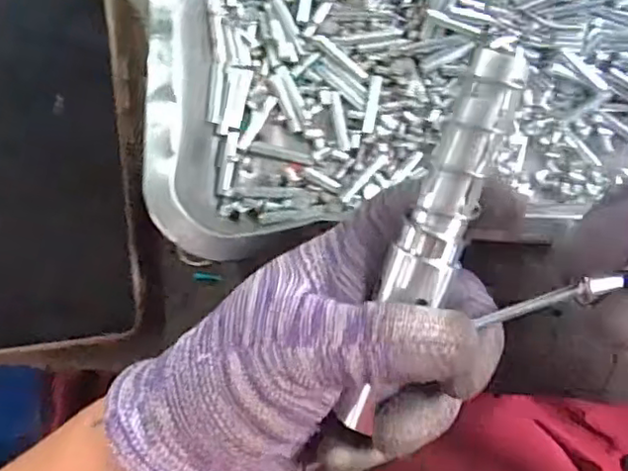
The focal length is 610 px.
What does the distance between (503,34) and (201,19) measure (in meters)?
0.135

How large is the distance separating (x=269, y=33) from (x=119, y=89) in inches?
2.77

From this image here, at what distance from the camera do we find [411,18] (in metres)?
0.273

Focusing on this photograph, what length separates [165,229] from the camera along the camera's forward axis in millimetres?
250

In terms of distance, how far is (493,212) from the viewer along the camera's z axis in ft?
0.629

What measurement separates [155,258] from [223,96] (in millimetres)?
77

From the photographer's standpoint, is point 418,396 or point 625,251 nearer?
point 625,251

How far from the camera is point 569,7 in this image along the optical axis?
0.841 ft

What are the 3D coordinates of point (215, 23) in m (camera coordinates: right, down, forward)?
(-0.043, -0.095, 0.277)

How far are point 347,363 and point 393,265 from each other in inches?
1.42

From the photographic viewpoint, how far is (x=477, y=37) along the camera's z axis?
0.265 meters

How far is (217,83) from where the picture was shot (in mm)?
277

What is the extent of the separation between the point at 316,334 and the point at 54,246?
0.156m

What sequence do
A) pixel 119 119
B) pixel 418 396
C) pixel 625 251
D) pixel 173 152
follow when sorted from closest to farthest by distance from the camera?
pixel 625 251, pixel 418 396, pixel 173 152, pixel 119 119

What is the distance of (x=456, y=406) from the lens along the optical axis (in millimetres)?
196

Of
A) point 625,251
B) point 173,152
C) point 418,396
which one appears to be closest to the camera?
point 625,251

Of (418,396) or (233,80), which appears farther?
(233,80)

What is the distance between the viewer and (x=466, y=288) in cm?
20.2

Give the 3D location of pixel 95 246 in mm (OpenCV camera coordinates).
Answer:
(-91, 4, 283)

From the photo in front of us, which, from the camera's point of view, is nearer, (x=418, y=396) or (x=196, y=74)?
(x=418, y=396)

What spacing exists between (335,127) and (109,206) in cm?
10.4

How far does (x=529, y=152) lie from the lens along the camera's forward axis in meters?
0.263

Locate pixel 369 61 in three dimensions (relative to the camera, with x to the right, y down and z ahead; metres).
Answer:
(0.026, -0.080, 0.277)
